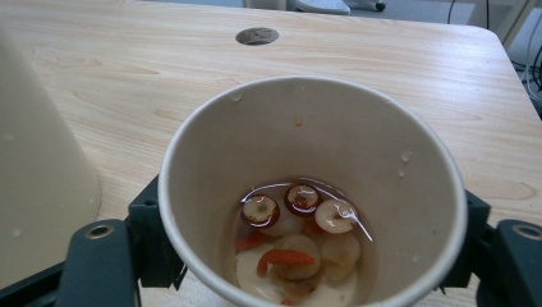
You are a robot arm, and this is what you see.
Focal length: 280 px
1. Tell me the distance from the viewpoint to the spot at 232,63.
Estimated at 0.276 m.
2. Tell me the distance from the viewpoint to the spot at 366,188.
Estimated at 0.105 m.
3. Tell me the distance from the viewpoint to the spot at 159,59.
Estimated at 0.288 m.
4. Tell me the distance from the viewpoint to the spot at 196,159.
Estimated at 0.085 m.
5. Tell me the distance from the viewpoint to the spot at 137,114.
Estimated at 0.223 m.
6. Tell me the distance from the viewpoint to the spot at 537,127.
Estimated at 0.192 m.
